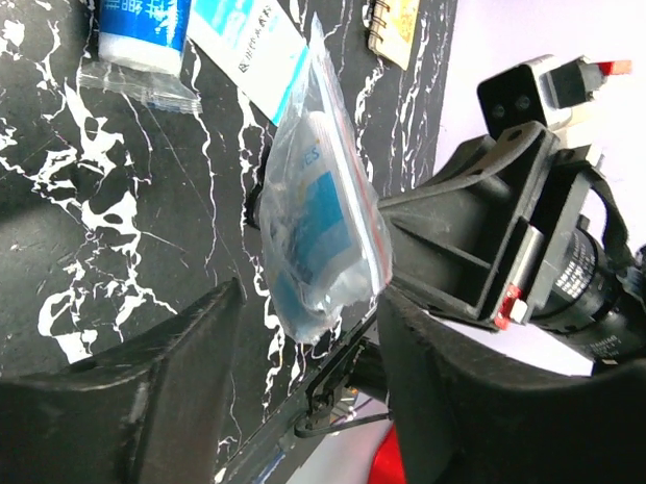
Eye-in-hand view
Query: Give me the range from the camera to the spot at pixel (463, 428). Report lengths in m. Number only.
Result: 0.066
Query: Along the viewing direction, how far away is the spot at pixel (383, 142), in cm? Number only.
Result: 43.1
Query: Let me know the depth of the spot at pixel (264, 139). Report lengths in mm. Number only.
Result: 268
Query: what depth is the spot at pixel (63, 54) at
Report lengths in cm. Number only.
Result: 15.4
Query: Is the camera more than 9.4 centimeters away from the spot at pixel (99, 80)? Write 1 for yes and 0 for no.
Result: 1
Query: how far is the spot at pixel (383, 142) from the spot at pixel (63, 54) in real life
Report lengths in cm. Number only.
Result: 32.4
